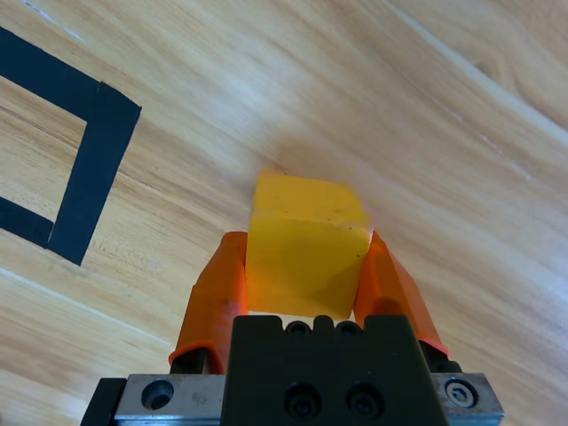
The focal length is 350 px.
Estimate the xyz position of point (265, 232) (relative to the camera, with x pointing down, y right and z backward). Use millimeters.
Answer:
(4, -6, -120)

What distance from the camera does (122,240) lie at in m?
0.187

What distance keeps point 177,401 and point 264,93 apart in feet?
0.394

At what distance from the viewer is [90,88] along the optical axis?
15.1 cm

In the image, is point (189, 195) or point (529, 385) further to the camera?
point (529, 385)

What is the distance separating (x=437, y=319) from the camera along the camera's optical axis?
0.658 feet

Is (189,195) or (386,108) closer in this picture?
(386,108)

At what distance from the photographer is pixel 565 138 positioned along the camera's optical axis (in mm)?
150

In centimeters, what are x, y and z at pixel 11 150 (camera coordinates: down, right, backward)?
(-3.4, -13.2, -16.7)

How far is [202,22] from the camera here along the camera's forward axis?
5.41 inches

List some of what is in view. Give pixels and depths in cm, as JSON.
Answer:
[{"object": "black tape square", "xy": [79, 161], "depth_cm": 16.8}, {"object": "yellow cube", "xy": [303, 256], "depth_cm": 12.4}]

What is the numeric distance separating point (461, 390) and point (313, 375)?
0.037 meters

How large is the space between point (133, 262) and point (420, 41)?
0.579ft

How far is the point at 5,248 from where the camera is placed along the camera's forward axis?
19.4 centimetres

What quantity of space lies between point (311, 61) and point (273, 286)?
0.300 feet

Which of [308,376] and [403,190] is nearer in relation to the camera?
[308,376]

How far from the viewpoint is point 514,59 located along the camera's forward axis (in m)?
0.137

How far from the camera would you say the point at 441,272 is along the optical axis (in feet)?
0.609
